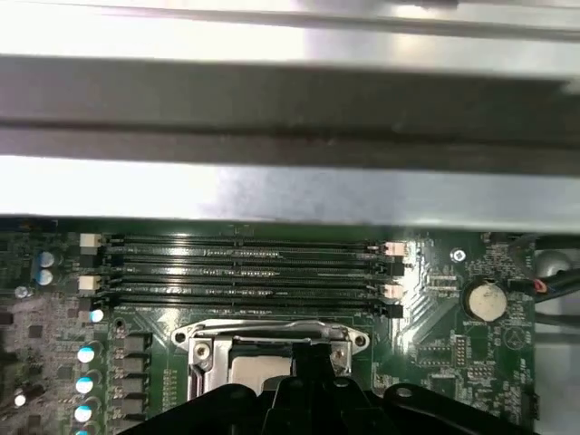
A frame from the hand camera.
Input: Distance of the spot at (381, 265) from the lens?
Output: Somewhere near 18.0 cm.
Input: distance from camera to the spot at (83, 344)?
Output: About 18.4 cm from the camera.
Input: Work out how far the spot at (58, 250) is from the camera's viewpoint.
Output: I'd estimate 18.6 cm.
